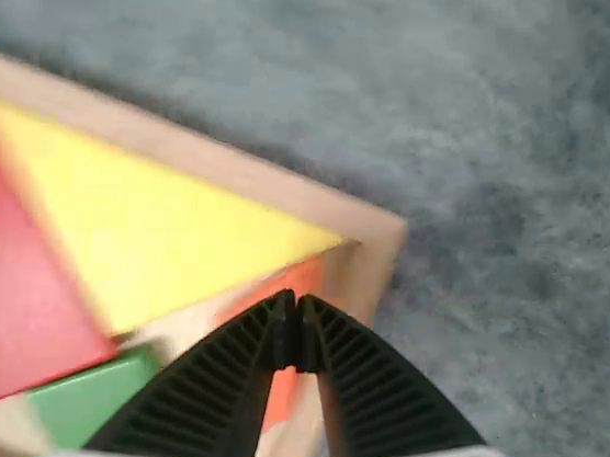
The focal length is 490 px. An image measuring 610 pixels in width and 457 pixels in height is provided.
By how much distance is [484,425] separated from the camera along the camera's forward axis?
0.504ft

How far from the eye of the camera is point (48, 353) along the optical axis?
0.144 metres

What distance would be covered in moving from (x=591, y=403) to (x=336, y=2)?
0.143 m

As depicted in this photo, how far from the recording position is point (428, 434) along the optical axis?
0.270 ft

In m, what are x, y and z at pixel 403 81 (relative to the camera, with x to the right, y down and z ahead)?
(0.027, -0.040, 0.135)

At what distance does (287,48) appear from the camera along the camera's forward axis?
135 mm

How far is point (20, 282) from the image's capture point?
0.141m

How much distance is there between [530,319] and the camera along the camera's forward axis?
0.480ft

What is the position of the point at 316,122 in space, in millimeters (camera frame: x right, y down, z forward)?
(3, -30, 138)

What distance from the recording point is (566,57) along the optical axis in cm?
13.3

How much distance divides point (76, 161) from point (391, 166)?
8.5 cm

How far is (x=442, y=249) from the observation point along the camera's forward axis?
0.468 feet

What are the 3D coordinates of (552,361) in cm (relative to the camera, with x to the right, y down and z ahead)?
(7.6, 4.1, 14.9)

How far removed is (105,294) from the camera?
0.142 m

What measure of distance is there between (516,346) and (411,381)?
7.0cm

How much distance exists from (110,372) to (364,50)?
0.377 ft

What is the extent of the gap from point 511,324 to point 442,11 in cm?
9.2

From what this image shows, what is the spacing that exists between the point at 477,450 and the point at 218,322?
88 mm
